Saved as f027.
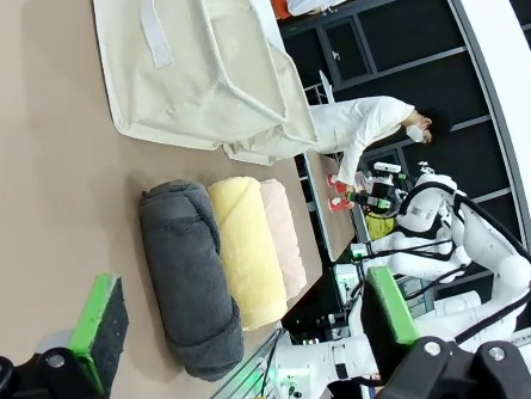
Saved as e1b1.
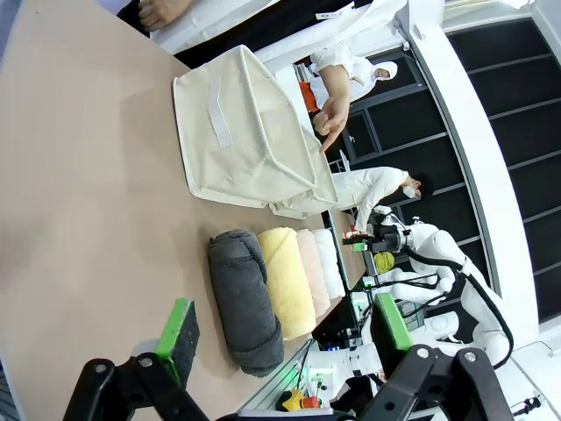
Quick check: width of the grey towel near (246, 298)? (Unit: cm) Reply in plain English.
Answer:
About 7.4 centimetres across.
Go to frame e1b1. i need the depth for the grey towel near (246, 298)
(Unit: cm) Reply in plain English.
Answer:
41.4 centimetres or so.
